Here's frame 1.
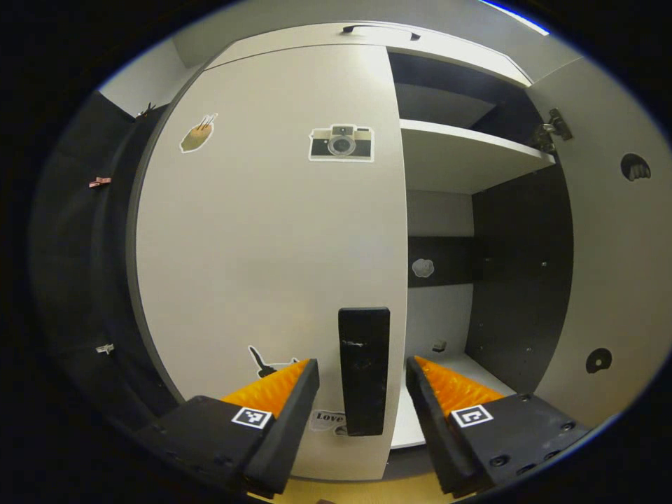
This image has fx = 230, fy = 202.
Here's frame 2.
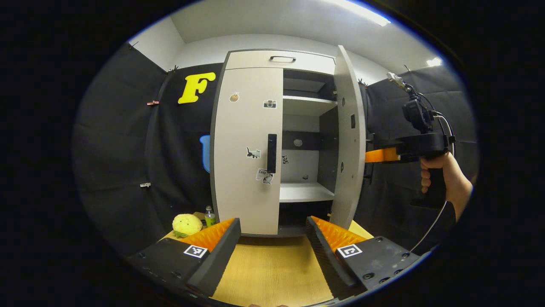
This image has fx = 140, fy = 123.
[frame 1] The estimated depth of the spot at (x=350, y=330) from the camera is 12cm.
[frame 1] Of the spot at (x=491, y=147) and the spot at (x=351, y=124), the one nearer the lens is the spot at (x=351, y=124).
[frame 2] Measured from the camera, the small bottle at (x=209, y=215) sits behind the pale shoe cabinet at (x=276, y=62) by 15cm.
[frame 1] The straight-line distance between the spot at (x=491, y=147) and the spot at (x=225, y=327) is 34cm.
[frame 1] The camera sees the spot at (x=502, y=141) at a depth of 18cm.
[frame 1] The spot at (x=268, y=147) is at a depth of 15cm.
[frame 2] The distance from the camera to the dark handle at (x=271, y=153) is 44cm.
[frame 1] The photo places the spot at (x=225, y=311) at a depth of 16cm.
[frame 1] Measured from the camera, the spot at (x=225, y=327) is 16cm away.
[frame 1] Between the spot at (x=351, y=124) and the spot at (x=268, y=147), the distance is 7cm.
